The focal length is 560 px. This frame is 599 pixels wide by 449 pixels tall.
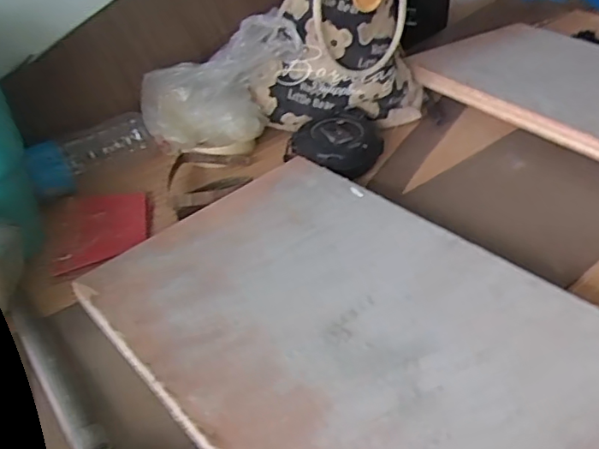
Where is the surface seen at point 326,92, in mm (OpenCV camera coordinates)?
(29, -142, 596)

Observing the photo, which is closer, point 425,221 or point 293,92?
point 425,221

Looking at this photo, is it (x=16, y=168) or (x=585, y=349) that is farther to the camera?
(x=16, y=168)

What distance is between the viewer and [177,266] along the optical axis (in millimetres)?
458

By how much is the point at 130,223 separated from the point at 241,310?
186 mm

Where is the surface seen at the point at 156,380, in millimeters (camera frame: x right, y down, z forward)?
(-97, 106, 377)

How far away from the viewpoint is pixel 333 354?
1.237 feet

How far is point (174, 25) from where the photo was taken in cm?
61.4

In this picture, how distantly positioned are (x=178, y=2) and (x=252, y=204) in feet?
0.842

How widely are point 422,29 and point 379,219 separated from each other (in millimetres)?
411

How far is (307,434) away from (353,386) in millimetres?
44

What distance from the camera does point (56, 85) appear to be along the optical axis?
1.926 feet

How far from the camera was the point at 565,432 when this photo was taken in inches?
12.56

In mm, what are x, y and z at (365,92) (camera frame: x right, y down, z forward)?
(71, -141, 598)

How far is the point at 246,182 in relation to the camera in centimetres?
55.4

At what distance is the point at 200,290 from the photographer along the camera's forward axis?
0.436 meters

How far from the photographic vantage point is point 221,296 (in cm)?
42.8

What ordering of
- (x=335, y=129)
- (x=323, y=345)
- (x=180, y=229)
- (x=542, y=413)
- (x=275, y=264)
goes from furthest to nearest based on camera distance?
(x=335, y=129) > (x=180, y=229) > (x=275, y=264) > (x=323, y=345) > (x=542, y=413)

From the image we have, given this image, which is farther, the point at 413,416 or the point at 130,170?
the point at 130,170

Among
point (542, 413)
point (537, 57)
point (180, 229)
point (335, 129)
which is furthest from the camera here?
point (537, 57)

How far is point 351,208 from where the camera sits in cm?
49.9

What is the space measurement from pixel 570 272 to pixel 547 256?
2.1 centimetres

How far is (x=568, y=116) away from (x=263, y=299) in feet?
1.212
